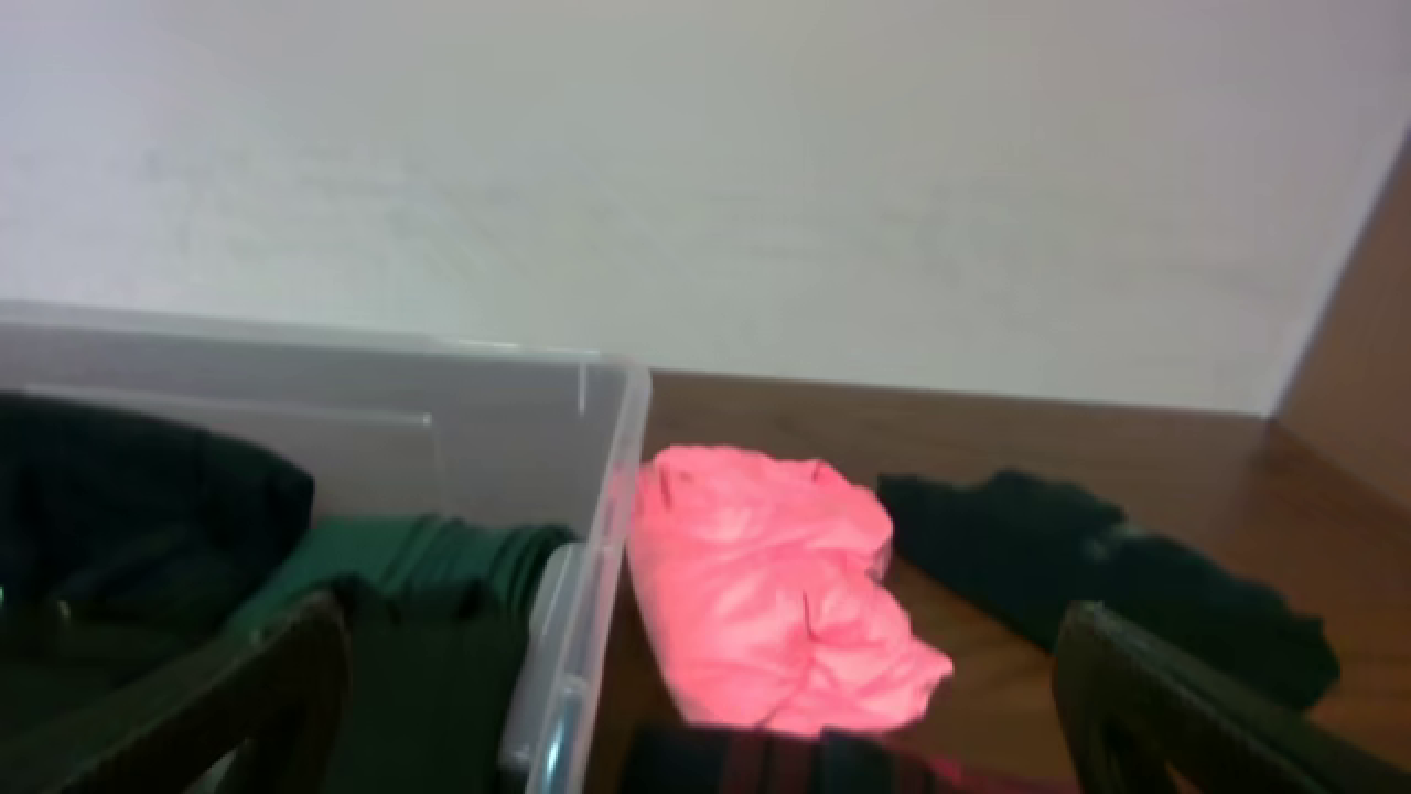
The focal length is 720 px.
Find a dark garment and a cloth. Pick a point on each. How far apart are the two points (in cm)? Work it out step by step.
Dark garment: pixel (155, 510), depth ≈ 30.7 cm
Cloth: pixel (1021, 541), depth ≈ 39.5 cm
Gap across the image ≈ 41.5 cm
Depth gap = 39.5 − 30.7 = 8.8 cm
Distance = √(gap across the image² + depth gap²) = √(41.5² + 8.8²) = 42.4 cm
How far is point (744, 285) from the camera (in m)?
0.595
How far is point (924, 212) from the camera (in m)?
0.576
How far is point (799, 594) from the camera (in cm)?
31.4
